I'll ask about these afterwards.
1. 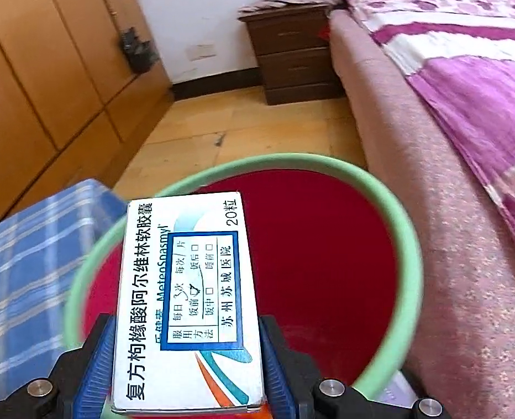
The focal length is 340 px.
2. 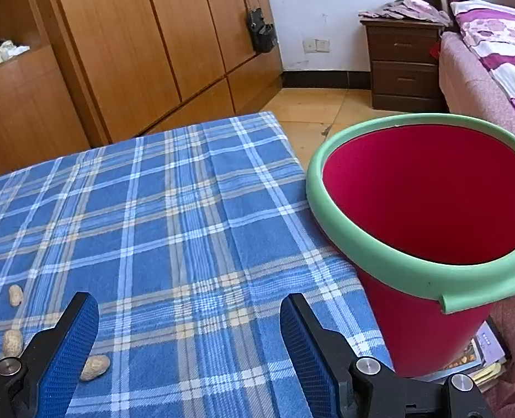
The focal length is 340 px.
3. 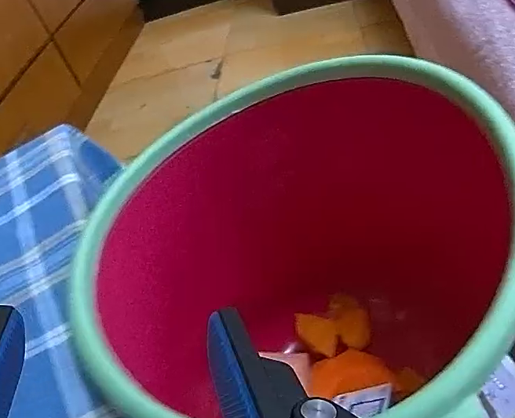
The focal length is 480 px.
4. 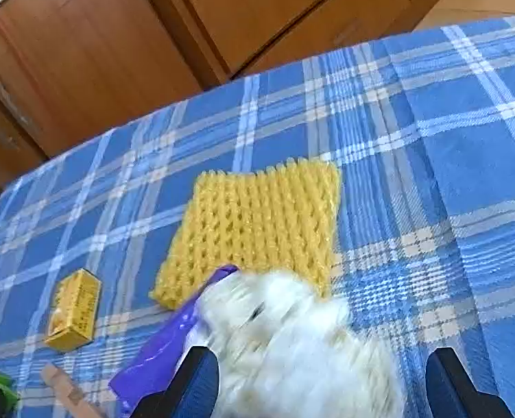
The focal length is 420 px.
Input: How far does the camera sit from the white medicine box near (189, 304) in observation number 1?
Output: 0.111 m
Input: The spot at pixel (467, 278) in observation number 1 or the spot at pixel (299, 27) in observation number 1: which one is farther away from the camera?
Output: The spot at pixel (299, 27) in observation number 1
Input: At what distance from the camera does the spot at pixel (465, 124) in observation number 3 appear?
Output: 0.245 m
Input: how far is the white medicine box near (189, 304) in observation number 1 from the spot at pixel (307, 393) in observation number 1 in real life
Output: 0.052 m
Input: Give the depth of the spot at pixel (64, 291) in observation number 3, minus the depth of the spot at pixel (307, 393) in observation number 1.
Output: 0.205 m
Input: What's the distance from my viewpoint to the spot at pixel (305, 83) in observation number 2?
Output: 2.234 m
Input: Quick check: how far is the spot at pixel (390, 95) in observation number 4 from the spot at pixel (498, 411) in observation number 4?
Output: 0.197 m
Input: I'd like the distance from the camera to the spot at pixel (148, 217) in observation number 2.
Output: 0.339 m
